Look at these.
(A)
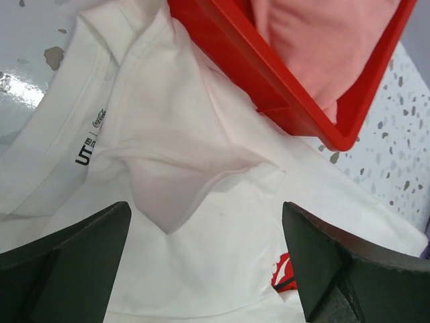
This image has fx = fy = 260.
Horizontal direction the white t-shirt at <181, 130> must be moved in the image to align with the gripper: right.
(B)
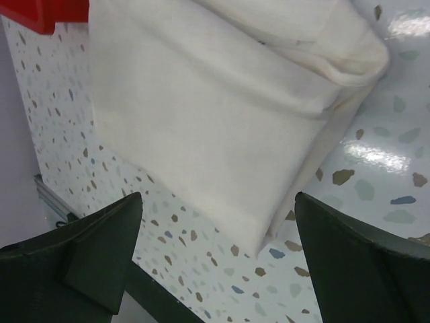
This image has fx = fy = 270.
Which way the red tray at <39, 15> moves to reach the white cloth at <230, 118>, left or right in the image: right.
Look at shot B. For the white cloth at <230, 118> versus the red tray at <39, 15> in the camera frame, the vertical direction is down.
